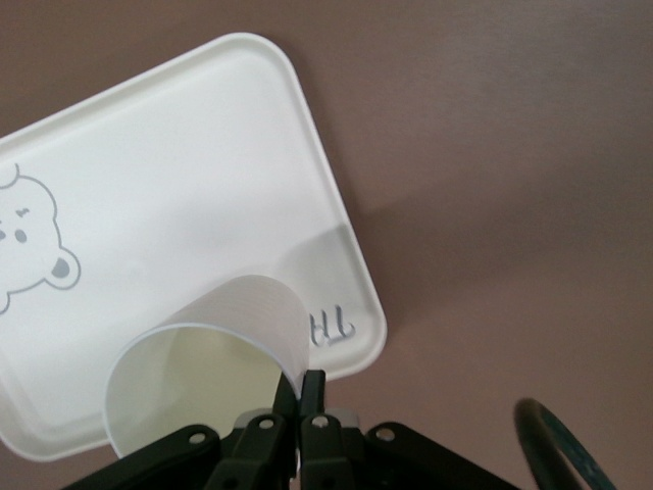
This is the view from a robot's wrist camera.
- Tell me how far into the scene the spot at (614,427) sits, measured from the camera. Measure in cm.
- Looks like 27.0 cm.
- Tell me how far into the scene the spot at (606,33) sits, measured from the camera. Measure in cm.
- Looks like 21.9 cm.
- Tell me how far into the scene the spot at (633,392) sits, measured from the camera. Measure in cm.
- Looks like 26.4 cm.
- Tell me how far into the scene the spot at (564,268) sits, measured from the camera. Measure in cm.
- Looks like 25.0 cm.
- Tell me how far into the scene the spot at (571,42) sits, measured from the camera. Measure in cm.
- Looks like 22.1 cm.
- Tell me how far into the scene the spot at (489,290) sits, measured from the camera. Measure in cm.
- Looks like 25.7 cm.
